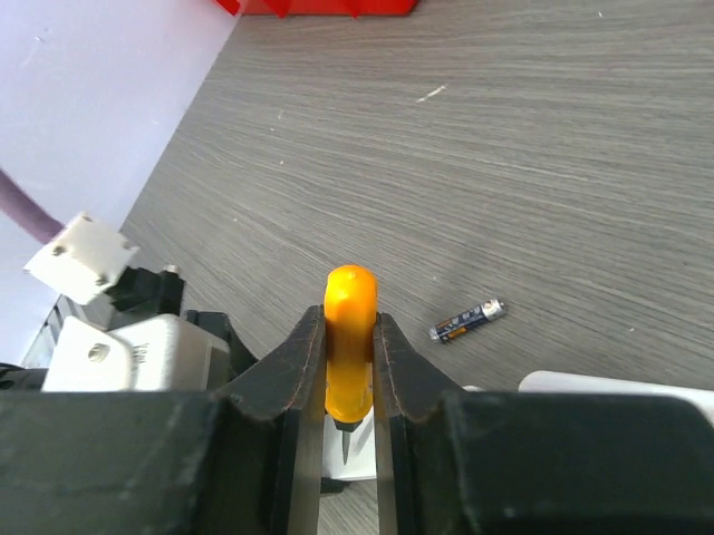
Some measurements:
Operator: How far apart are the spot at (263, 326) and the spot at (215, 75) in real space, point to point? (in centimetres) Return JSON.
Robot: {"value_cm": 41.3}
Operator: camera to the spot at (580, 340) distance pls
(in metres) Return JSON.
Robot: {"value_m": 0.202}
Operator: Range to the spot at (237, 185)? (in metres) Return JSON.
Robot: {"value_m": 0.449}
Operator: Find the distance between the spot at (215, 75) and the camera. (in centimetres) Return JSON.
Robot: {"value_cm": 59.2}
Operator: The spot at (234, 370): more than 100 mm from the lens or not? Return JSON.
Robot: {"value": true}
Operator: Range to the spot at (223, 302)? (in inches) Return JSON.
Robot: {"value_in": 15.3}
